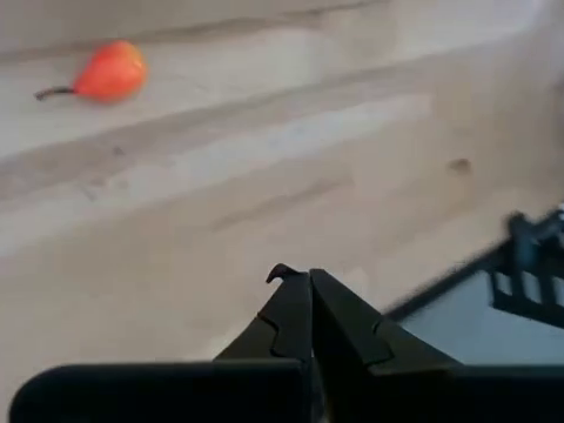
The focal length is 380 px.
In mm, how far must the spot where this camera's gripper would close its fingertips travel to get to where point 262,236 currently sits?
147

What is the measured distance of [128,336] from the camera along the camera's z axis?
218 millimetres

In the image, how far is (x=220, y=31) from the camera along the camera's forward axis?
233mm

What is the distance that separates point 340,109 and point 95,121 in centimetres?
16.4

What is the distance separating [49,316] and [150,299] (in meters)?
0.053

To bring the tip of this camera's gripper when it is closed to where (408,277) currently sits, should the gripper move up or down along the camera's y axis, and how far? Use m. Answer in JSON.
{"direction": "down", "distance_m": 0.036}

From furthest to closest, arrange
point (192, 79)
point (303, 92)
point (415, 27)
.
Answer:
point (415, 27), point (303, 92), point (192, 79)

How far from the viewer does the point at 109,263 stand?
0.690 feet

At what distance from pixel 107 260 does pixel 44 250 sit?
0.032 m

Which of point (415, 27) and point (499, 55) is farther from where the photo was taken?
point (499, 55)

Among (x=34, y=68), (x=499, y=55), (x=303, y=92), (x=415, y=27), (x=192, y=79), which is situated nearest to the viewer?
(x=34, y=68)

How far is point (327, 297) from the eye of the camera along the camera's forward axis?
3.35 inches

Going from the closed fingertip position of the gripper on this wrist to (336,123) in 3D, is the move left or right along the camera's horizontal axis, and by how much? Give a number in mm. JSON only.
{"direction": "right", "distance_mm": 33}

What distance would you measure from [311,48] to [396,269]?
0.183 m

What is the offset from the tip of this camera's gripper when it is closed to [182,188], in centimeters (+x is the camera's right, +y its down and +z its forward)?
(-6.7, -3.4, 11.8)

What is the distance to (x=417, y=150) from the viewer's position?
318mm

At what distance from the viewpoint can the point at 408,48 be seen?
0.308 meters

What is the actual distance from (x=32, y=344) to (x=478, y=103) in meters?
0.389

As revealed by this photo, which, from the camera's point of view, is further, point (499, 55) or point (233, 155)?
point (499, 55)

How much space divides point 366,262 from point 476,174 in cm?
14.8

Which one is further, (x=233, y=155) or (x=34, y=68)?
(x=233, y=155)

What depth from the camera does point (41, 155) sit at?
0.191 meters

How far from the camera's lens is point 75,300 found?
203mm

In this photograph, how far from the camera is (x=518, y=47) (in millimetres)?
377

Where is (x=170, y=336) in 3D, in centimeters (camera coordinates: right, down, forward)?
(-6.8, 7.7, 22.9)

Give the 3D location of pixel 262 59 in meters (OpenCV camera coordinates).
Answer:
(-0.013, -0.099, 0.247)

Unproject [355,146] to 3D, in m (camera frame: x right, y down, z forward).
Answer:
(0.055, -0.049, 0.287)
